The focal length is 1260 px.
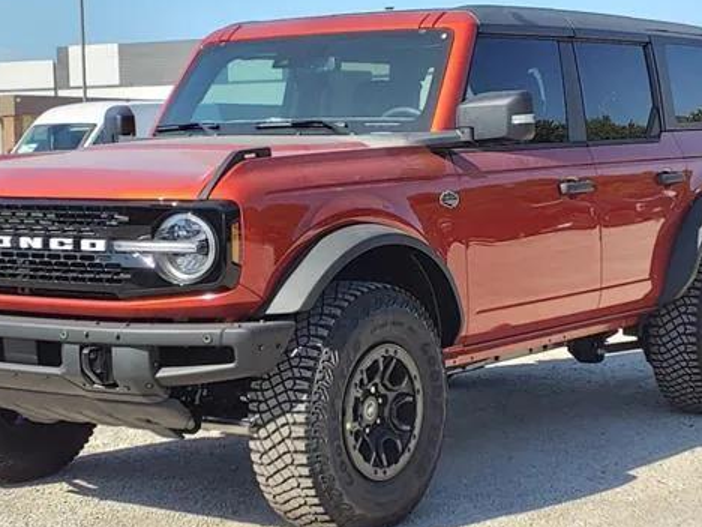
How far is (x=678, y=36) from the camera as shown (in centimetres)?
719

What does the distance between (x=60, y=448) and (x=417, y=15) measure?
8.35 ft

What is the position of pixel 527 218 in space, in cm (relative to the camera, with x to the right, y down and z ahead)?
(77, -20, 554)

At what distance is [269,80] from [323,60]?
300 mm

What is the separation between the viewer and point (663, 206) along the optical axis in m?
6.50

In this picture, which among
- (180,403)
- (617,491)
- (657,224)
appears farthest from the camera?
(657,224)

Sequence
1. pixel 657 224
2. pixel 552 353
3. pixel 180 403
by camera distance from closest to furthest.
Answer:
pixel 180 403, pixel 657 224, pixel 552 353

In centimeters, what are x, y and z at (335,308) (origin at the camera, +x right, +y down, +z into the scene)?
(-6, 16, 454)

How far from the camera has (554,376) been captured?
8127mm

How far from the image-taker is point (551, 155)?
580 cm

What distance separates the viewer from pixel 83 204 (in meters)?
4.31

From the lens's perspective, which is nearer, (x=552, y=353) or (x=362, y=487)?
(x=362, y=487)

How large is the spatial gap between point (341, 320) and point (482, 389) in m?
3.33

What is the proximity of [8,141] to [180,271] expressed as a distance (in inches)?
1930

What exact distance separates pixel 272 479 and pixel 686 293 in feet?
10.1

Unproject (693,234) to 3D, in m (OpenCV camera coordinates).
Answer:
(1.78, -0.15, 6.58)

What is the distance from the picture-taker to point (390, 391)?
479 centimetres

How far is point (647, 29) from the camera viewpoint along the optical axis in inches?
273

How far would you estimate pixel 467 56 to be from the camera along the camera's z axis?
5.52 metres

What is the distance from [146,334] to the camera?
4157 mm

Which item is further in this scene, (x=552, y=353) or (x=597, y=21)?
(x=552, y=353)

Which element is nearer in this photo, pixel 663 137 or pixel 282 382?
pixel 282 382

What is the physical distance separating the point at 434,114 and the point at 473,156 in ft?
0.81
